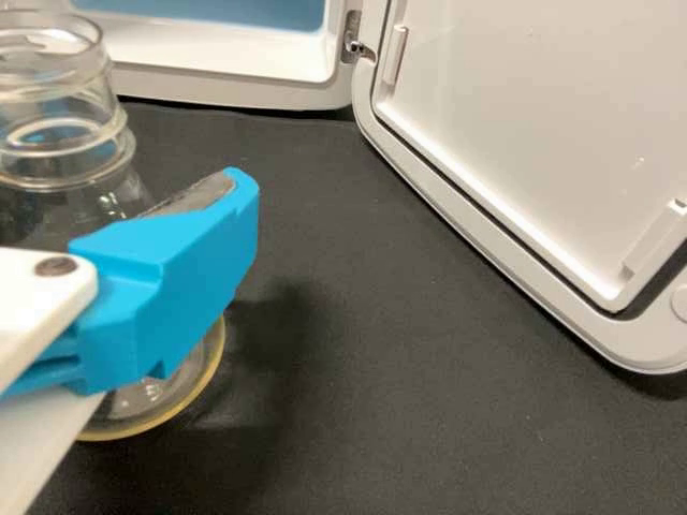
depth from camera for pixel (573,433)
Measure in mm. Depth: 199 millimetres.
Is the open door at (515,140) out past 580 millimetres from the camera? No.
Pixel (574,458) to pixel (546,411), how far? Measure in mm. approx 21 millimetres
